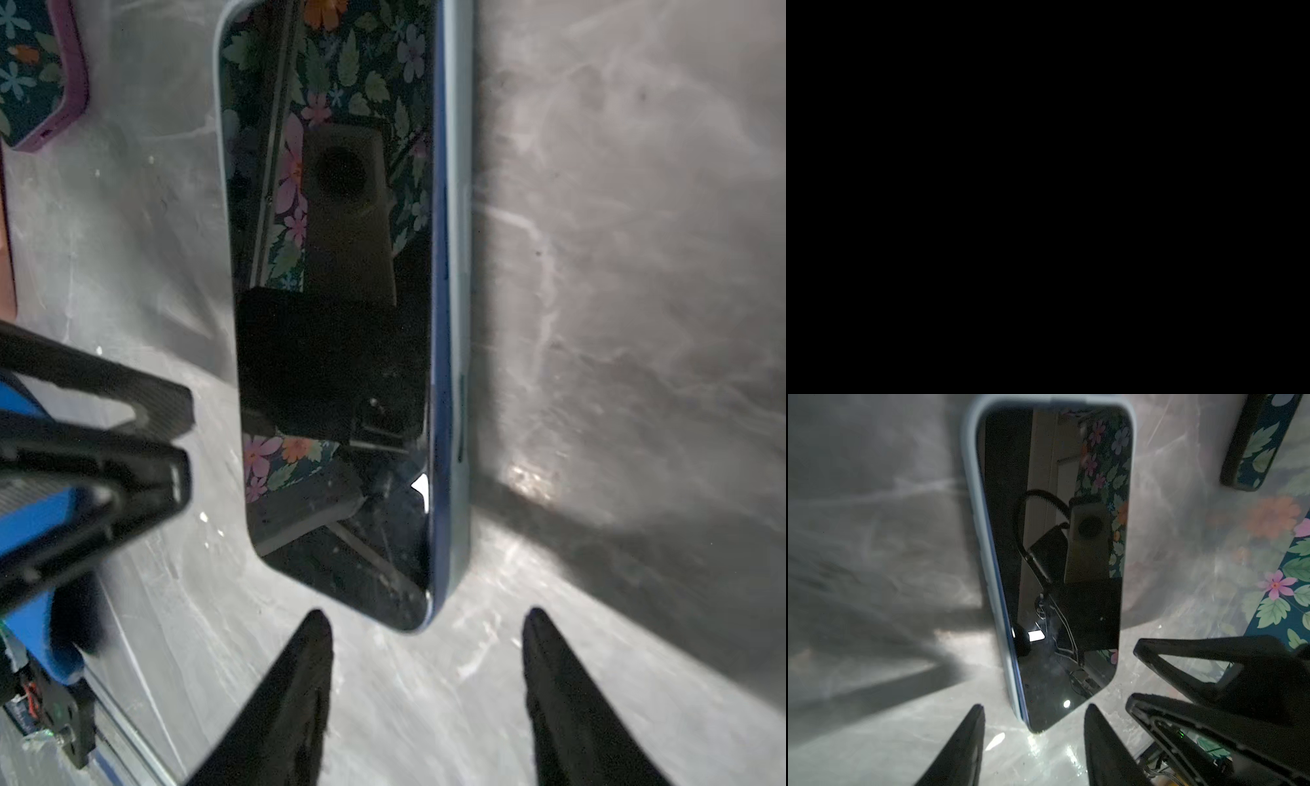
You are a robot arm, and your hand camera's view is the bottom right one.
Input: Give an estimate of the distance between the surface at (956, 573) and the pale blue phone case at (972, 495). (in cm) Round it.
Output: My estimate is 3 cm.
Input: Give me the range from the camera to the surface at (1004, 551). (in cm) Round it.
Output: The camera is 9 cm from the surface at (1004, 551).
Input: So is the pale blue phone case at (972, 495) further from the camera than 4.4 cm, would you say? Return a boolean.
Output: true
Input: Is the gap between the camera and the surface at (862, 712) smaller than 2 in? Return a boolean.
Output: false
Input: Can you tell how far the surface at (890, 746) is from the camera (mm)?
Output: 91 mm, roughly.
